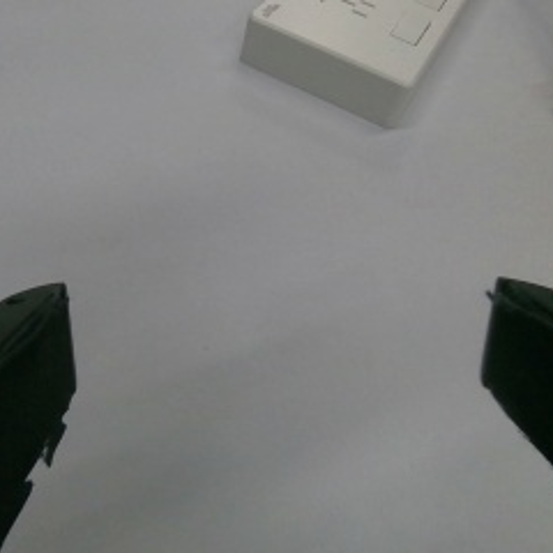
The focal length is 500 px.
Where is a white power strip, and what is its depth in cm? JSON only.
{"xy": [349, 49], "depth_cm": 23.6}
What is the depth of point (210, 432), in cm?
15.3
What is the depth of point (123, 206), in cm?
19.9
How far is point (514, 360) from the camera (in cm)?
8.5
